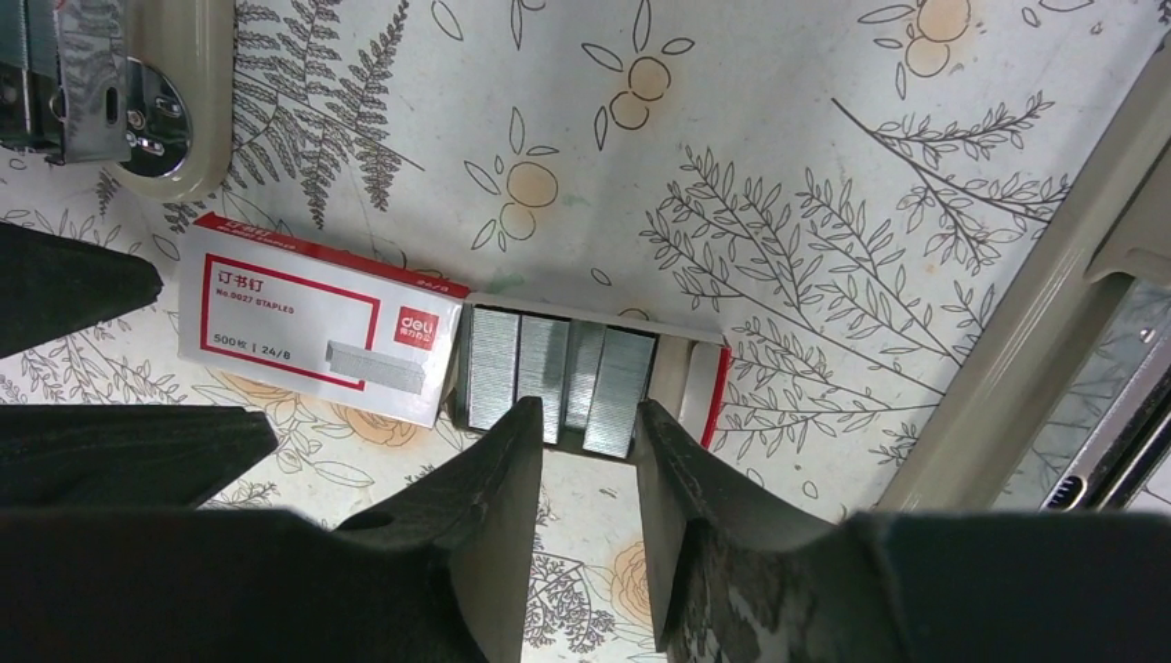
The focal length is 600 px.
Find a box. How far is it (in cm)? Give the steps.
Position in the image: (311, 318)
Edges: (180, 282), (449, 358)
Size in the image = √((449 − 180)² + (358 − 282)²) = 280 px
Actual size ≈ 6.8 cm
Distance = focal length × actual size / size in the image = 600 × 6.8 / 280 = 14.6 cm
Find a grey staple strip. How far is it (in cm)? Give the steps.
Position in the image: (355, 362)
Edges: (326, 354), (423, 381)
Size in the image = √((423 − 326)² + (381 − 354)²) = 101 px
Actual size ≈ 2.6 cm
Distance = focal length × actual size / size in the image = 600 × 2.6 / 101 = 15.4 cm
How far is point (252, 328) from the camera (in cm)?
15.1
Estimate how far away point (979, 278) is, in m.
0.138
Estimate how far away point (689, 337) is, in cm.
14.8
